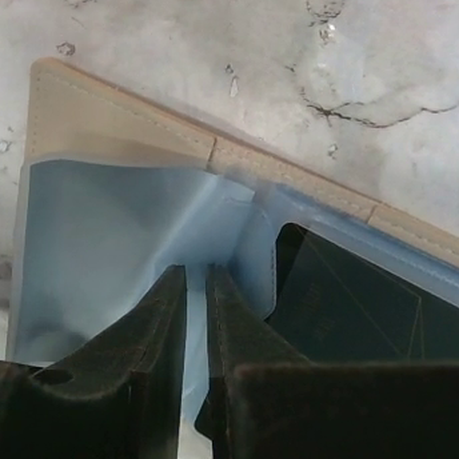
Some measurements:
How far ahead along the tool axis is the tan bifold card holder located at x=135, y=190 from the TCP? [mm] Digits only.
22
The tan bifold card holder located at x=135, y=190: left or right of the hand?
left
